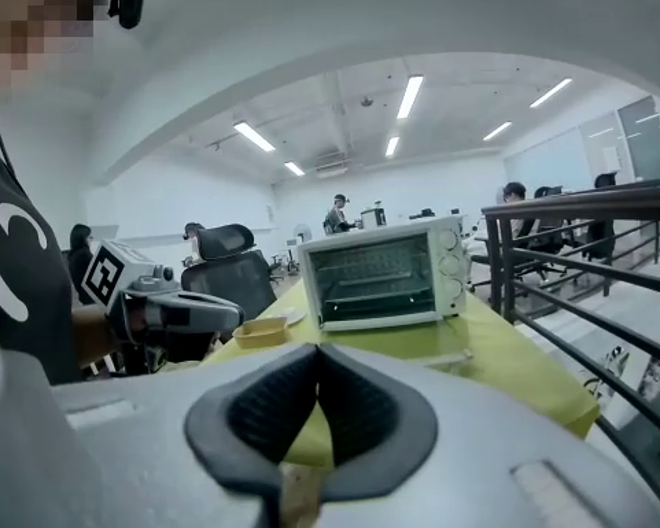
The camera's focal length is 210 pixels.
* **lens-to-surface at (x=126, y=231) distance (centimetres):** 199
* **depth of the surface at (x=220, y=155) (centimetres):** 378
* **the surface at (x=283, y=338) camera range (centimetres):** 59
